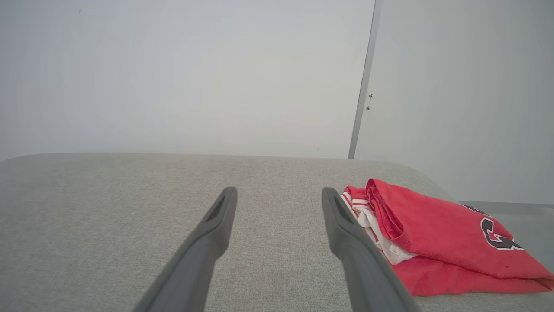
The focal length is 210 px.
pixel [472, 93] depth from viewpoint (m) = 0.63
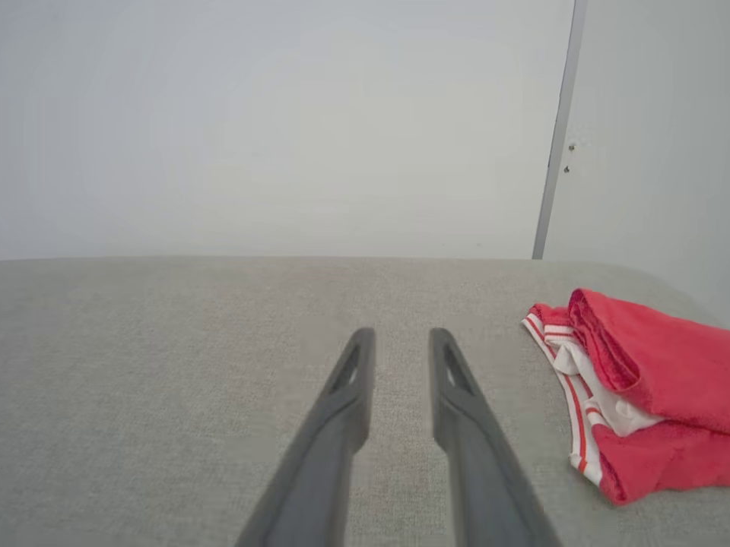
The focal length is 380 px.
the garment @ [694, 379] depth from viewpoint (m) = 0.22
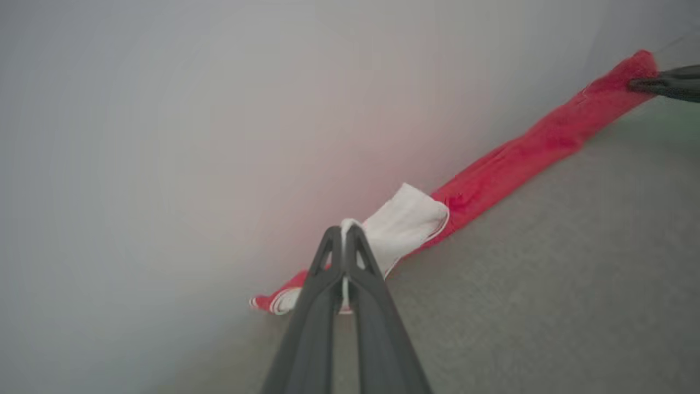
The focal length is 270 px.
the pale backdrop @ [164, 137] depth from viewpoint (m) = 0.21
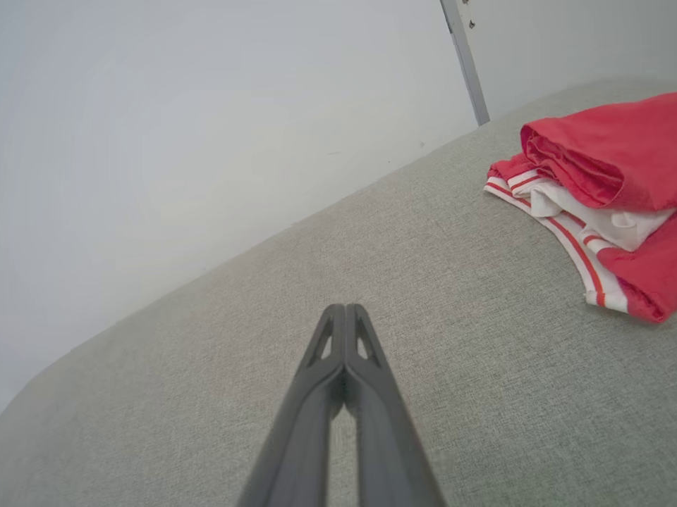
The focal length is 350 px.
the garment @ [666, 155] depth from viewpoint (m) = 0.18
